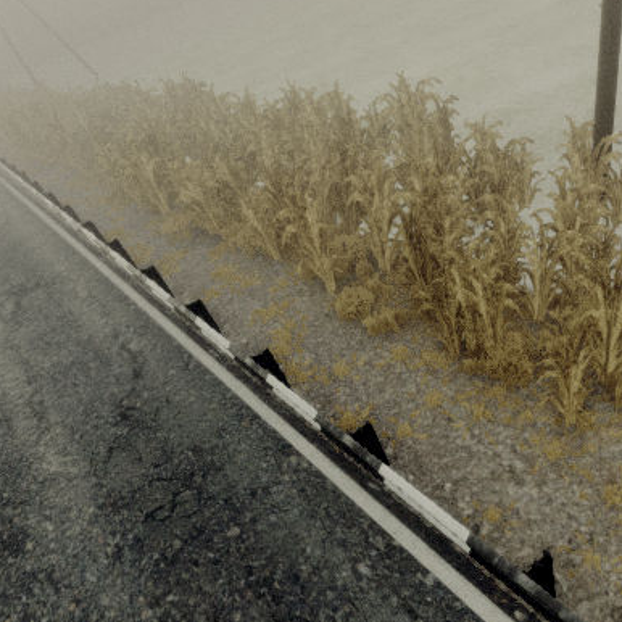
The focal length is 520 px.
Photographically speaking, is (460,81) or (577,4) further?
(577,4)

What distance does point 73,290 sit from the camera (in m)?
11.8

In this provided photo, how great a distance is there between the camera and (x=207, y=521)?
19.0 feet

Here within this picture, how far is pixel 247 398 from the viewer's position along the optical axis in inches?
284

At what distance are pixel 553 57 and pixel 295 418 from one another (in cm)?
1371

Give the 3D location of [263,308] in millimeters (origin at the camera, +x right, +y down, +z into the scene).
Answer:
(-790, -8, 9098)

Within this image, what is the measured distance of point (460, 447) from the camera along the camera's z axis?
18.3 ft

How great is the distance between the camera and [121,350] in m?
9.24

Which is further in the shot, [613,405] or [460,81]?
[460,81]

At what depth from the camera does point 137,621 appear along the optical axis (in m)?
5.10

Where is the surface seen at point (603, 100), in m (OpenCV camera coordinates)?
(4.37, -3.10, 7.56)

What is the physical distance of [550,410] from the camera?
18.1 feet

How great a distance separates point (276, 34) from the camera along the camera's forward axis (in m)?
32.0

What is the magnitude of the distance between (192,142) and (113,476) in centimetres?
1184

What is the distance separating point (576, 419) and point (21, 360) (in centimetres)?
953

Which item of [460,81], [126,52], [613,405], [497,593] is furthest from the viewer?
[126,52]

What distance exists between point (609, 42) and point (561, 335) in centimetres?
429

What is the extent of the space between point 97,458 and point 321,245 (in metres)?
4.41

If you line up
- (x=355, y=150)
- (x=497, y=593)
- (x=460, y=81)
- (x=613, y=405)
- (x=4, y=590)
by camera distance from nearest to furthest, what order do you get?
(x=497, y=593)
(x=613, y=405)
(x=4, y=590)
(x=355, y=150)
(x=460, y=81)

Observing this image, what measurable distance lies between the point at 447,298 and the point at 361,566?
10.3 feet

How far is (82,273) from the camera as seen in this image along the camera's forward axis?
12.5 metres

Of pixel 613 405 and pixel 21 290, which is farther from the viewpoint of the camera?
pixel 21 290
